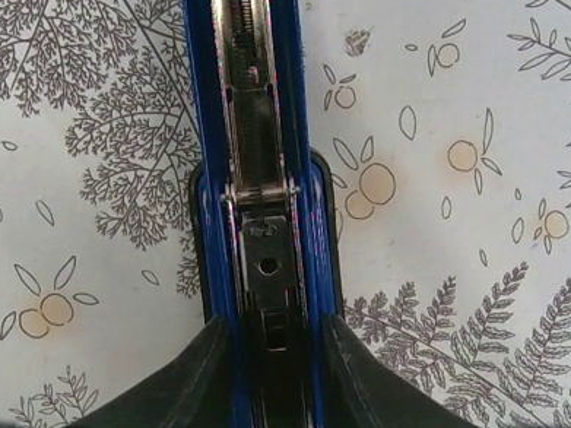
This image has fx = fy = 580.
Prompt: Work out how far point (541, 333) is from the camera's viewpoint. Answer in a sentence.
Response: That's 16.5 cm.

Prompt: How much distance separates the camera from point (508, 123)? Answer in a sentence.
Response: It's 15.5 cm away.

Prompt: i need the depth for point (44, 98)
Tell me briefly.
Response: Around 14.9 cm.

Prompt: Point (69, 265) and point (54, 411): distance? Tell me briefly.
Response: roughly 4.5 cm

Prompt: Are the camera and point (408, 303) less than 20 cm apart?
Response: yes

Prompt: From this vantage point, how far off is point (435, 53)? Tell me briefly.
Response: Roughly 15.1 cm from the viewpoint.

